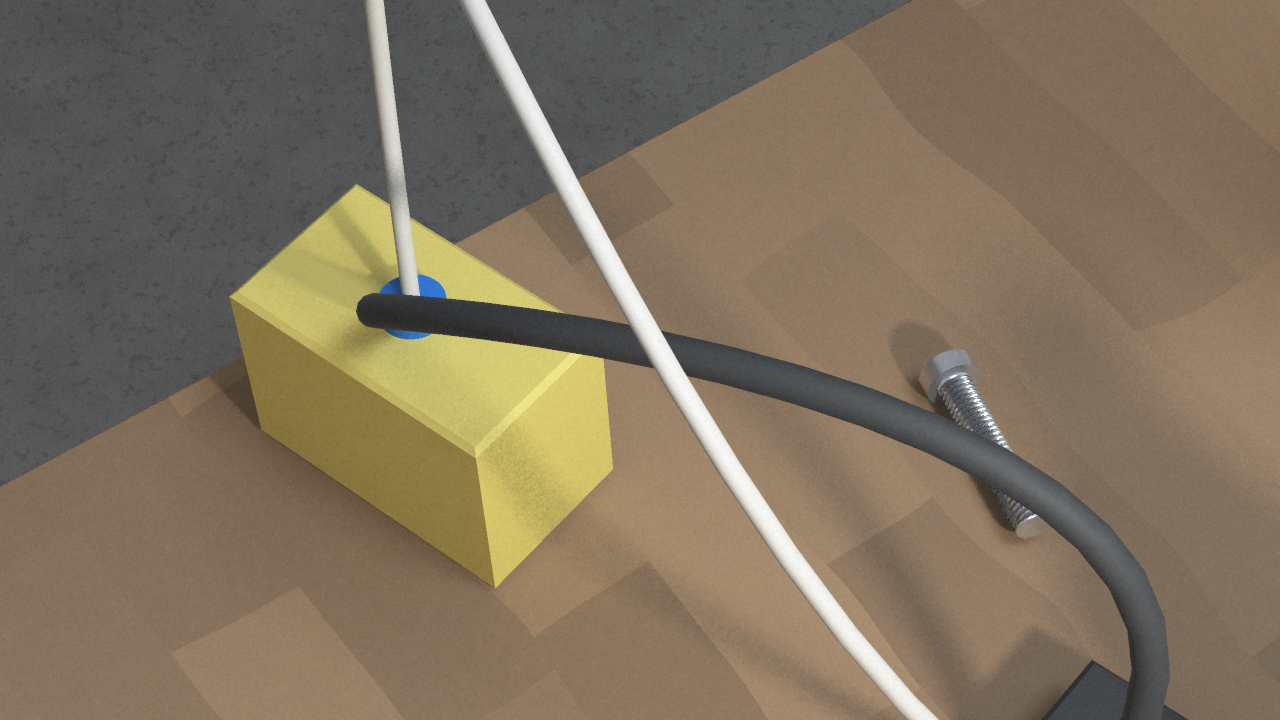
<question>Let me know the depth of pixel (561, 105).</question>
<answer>~225cm</answer>
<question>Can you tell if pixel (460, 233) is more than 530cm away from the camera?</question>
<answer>no</answer>
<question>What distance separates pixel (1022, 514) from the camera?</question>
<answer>~92cm</answer>
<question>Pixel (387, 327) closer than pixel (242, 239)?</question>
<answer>yes</answer>
